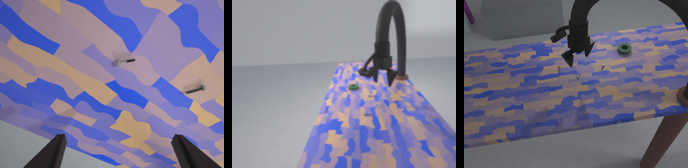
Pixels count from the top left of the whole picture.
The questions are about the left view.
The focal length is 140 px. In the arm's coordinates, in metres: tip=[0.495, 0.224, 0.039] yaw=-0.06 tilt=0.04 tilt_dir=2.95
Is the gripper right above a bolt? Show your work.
Bolt: pixel (124, 62)
Spot straight below the gripper: (118, 68)
Error right in the picture ≈ 0.008 m
Error up in the picture ≈ 0.014 m
Picture right, in the arm's axes = (cos(yaw), sin(yaw)) = (cos(-0.06), sin(-0.06)) = (0.998, -0.060)
Picture up, in the arm's axes = (-sin(yaw), cos(yaw)) = (0.060, 0.998)
Move = error right * picture right + error up * picture up = 0.008 * (0.998, -0.060) + 0.014 * (0.060, 0.998) = (0.009, 0.013) m
New position = tip + move = (0.495, 0.224) + (0.009, 0.013) = (0.504, 0.237) m
Length of the move = sqrt(0.009^2 + 0.013^2) = 0.016 m
Lined up (within 0.02 m)? 0.016 < 0.02, so yes
